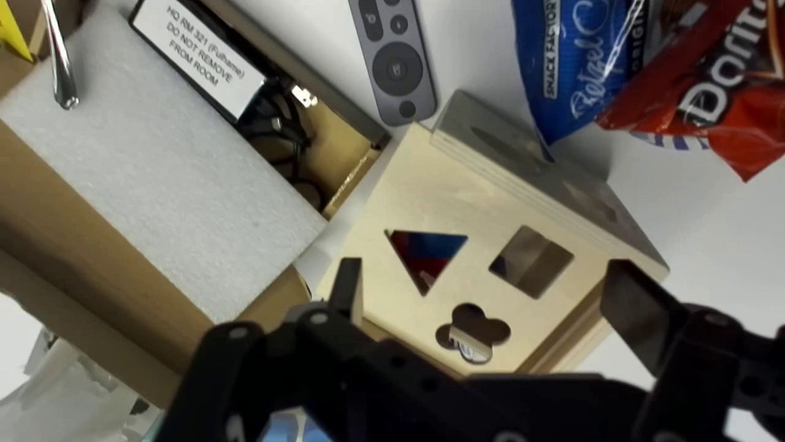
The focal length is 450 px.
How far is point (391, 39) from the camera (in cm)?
34.0
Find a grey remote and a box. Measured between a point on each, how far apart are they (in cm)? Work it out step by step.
Grey remote: pixel (396, 94), depth ≈ 35.6 cm
Box: pixel (489, 234), depth ≈ 24.9 cm
Difference across the image ≈ 12.0 cm
Depth difference = 35.6 - 24.9 = 10.7 cm
Distance = sqrt(difference across the image^2 + depth difference^2) = sqrt(12.0^2 + 10.7^2) = 16.1 cm
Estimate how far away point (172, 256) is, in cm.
34.3
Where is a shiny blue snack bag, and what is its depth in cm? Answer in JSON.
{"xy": [579, 35], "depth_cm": 25.1}
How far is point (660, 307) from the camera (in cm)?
12.6
